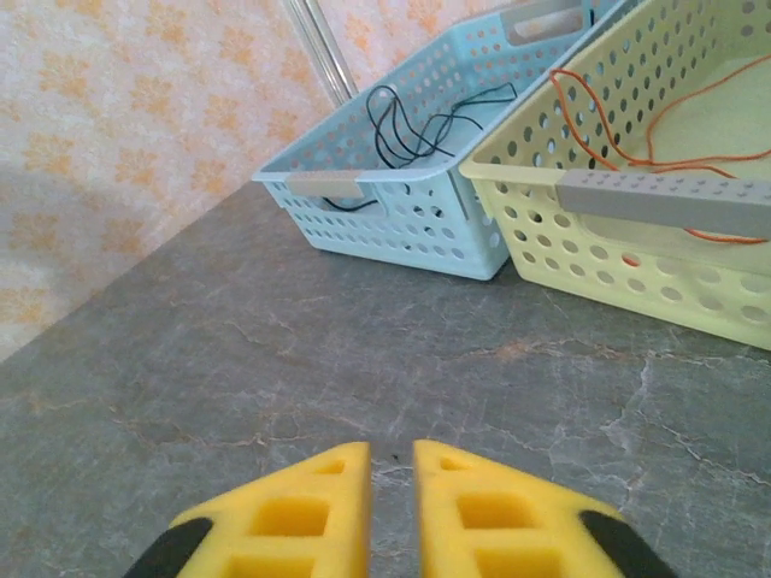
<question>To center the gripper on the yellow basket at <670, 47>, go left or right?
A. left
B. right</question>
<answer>B</answer>
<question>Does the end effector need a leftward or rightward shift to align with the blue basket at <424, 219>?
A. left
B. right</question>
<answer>B</answer>
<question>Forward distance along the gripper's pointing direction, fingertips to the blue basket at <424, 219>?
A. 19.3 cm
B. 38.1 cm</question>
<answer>A</answer>
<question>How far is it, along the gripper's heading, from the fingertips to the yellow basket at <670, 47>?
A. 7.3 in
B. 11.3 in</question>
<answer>B</answer>
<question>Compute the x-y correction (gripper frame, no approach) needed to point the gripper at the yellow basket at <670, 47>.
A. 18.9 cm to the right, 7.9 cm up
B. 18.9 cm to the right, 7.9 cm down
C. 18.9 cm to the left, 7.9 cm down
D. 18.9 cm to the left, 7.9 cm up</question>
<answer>A</answer>
